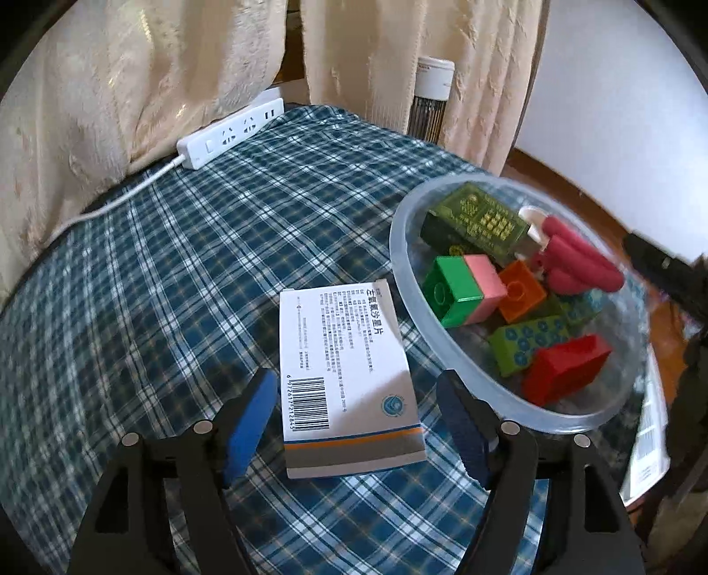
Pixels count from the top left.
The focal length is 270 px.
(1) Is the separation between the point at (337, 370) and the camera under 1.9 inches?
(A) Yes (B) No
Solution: B
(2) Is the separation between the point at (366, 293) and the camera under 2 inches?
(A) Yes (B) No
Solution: B
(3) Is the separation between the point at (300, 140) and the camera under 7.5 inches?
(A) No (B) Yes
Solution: A
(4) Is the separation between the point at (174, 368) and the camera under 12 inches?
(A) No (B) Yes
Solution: B
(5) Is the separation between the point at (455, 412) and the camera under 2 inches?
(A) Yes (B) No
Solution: B
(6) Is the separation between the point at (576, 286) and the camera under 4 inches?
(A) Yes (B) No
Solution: B
